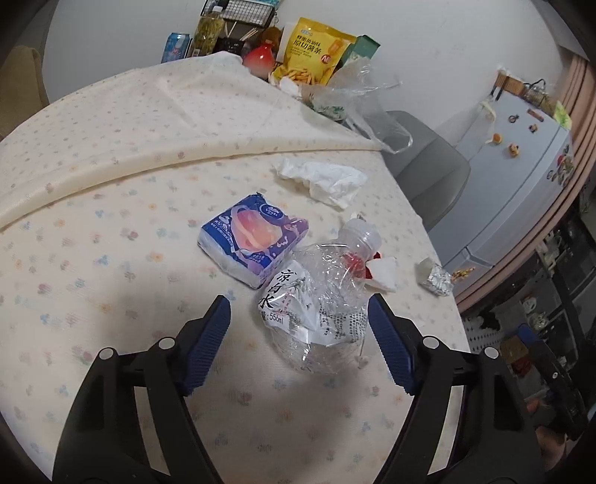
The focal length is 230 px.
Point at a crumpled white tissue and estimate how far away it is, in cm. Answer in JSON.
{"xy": [323, 180], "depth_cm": 22.1}
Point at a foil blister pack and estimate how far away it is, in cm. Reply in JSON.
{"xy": [435, 279], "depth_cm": 22.0}
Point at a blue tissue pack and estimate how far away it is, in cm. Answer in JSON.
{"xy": [254, 237], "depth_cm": 15.1}
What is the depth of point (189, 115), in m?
0.260
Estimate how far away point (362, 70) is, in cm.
35.9
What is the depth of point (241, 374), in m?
0.106
